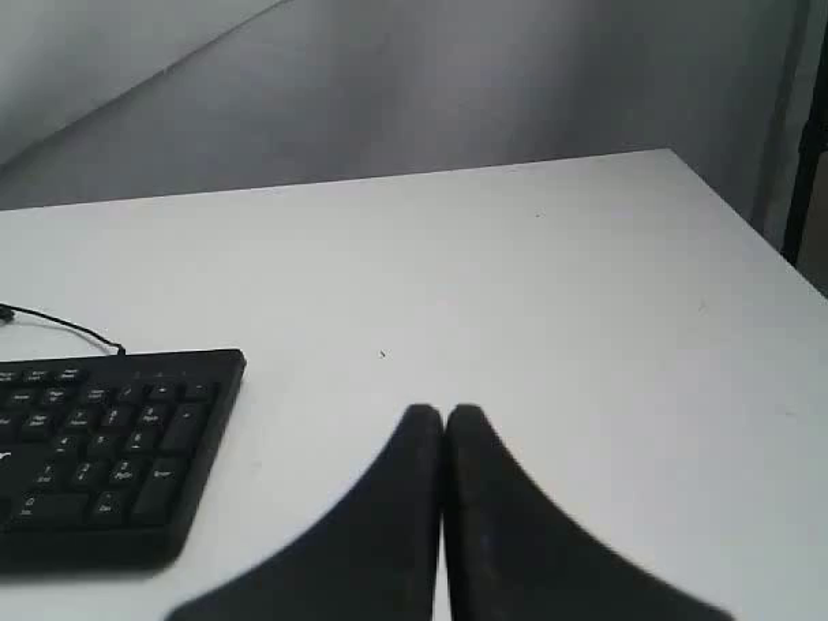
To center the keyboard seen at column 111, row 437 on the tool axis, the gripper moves 6.6 inches to the left and 4.6 inches down.
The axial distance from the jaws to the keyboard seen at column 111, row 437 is 8.1 inches.
